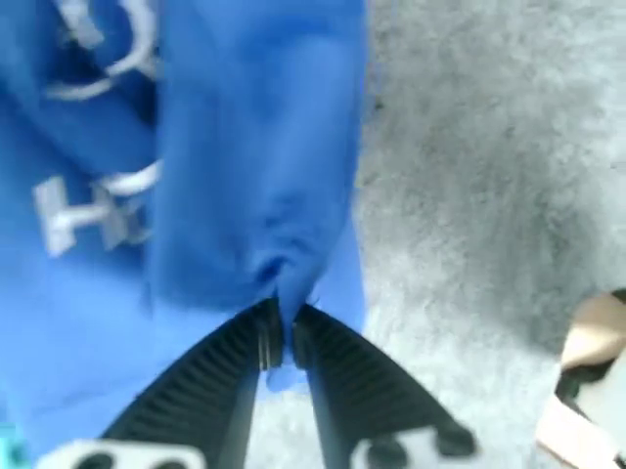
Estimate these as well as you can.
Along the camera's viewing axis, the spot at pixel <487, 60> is 13 cm out.
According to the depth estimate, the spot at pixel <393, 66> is 13 cm from the camera.
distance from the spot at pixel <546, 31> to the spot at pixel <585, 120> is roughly 3 cm
